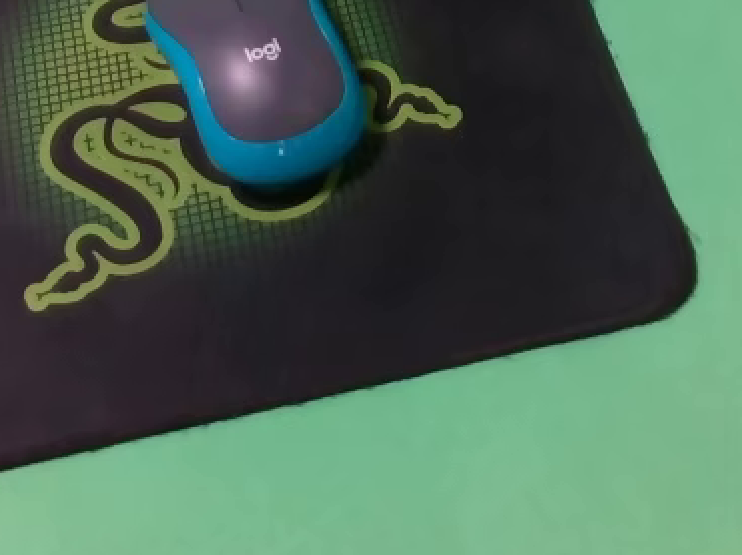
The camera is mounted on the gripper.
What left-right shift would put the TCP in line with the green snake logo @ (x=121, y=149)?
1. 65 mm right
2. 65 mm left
2
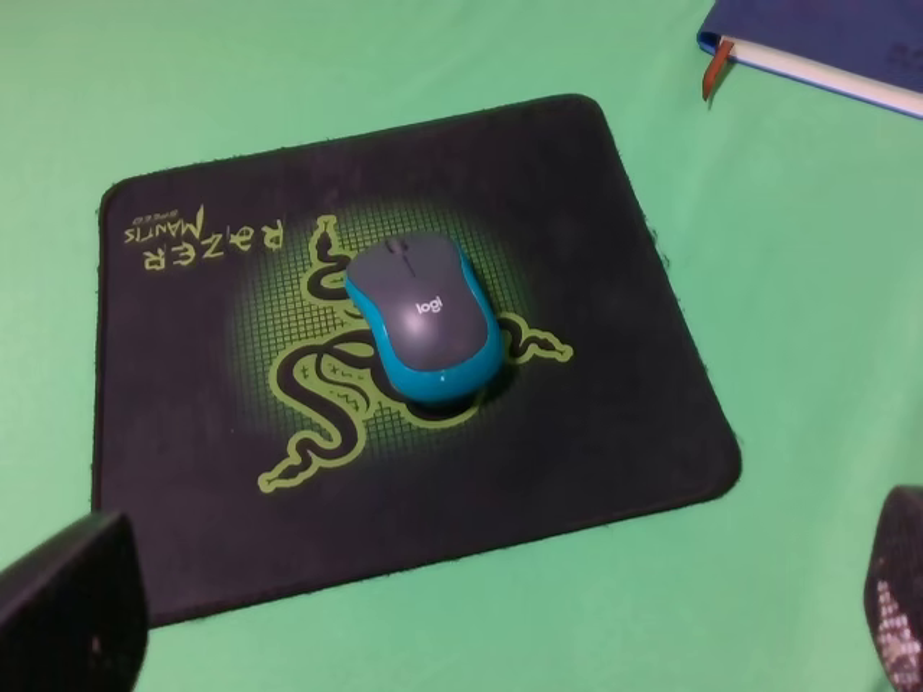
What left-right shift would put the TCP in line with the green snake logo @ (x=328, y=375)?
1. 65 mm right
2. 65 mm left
2
